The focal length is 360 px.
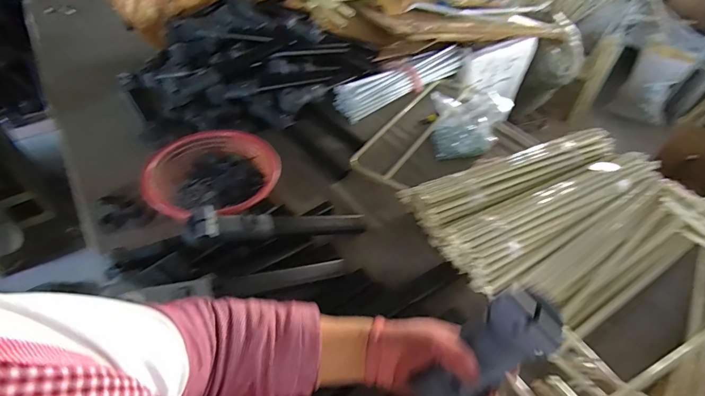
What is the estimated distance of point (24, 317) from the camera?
0.607ft

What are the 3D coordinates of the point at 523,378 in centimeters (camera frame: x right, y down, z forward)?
(31.9, 33.8, 66.4)

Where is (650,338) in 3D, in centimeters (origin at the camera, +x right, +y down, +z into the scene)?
(58.7, 27.6, 70.0)

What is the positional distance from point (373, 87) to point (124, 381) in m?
1.158

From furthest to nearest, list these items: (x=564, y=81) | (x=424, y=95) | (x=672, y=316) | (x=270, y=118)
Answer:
(x=564, y=81)
(x=424, y=95)
(x=270, y=118)
(x=672, y=316)

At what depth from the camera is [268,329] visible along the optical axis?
1.176ft

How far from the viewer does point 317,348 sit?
361 millimetres

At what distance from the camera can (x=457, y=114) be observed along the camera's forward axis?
1197 mm

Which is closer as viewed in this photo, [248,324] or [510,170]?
[248,324]

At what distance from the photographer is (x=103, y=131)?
3.367ft

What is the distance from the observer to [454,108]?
3.988ft

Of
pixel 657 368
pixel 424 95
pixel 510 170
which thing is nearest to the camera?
pixel 657 368

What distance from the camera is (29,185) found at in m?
1.378

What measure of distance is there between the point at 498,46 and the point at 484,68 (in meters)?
0.101

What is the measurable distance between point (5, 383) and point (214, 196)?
30.77 inches

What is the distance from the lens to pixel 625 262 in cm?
80.6

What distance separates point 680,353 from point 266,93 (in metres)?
1.144

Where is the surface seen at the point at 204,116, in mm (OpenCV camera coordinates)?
(-453, -251, 1088)

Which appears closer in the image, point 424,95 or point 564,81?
point 424,95

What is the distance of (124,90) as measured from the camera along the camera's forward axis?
3.876 feet

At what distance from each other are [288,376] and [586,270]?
2.355 feet

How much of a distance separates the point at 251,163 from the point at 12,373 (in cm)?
84.4

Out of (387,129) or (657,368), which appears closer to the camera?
(657,368)
